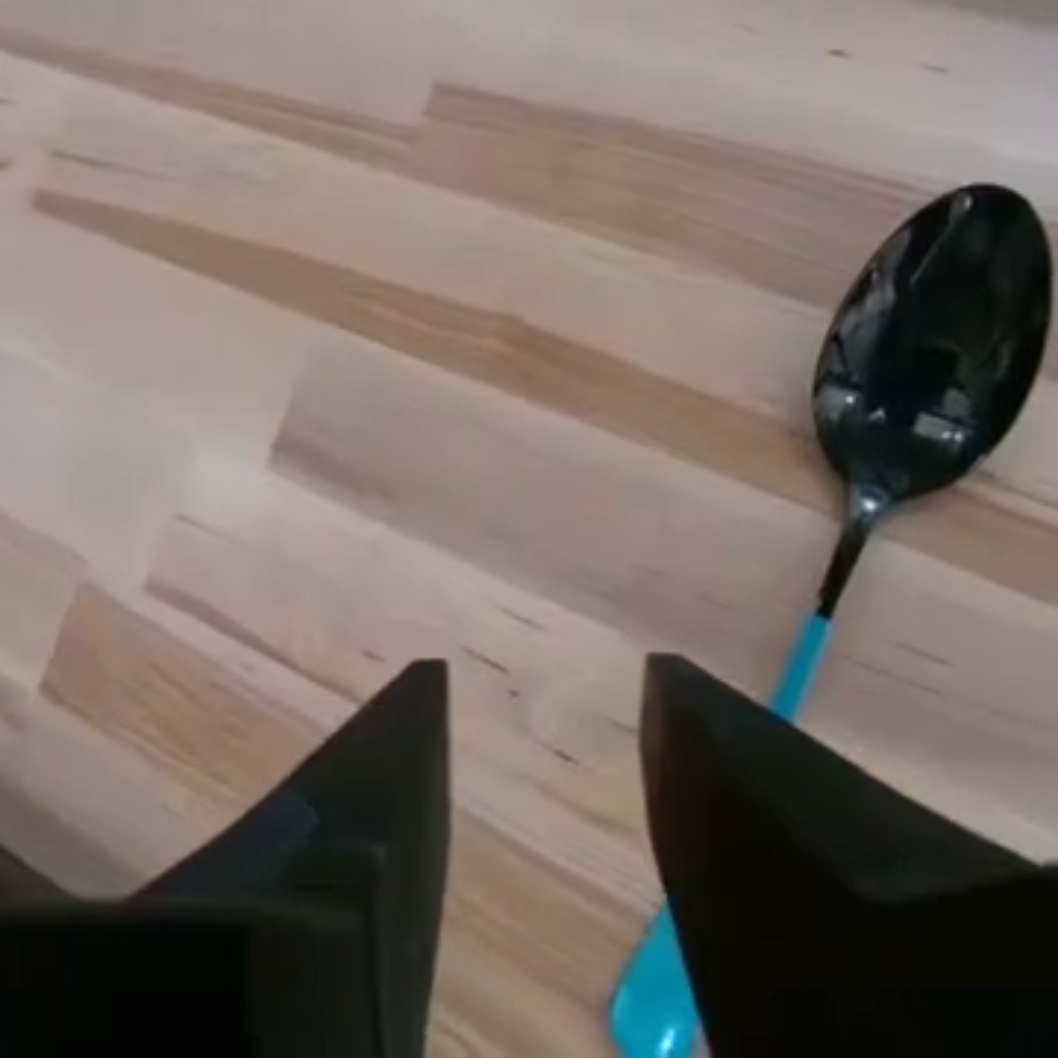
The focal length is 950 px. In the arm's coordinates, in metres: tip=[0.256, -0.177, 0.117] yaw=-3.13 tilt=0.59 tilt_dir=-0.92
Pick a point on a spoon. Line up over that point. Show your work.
Spoon: pixel (903, 386)
Where the gripper would land: (691, 663)
Offset right in the image ≈ 0.048 m
Offset up in the image ≈ 0.059 m
Image right, in the arm's axes = (cos(yaw), sin(yaw)) = (cos(-3.13), sin(-3.13)) = (-1.000, -0.012)
Image up, in the arm's axes = (-sin(yaw), cos(yaw)) = (0.012, -1.000)
Move = offset right × image right + offset up × image up = 0.048 × (-1.000, -0.012) + 0.059 × (0.012, -1.000) = (-0.047, -0.060) m
Target = tip + move = (0.256, -0.177) + (-0.047, -0.060) = (0.209, -0.237) m
Distance to move = √((-0.047)² + (-0.060)²) = 0.076 m
Lined up before the move (within 0.02 m)? 0.076 ≥ 0.02, so no
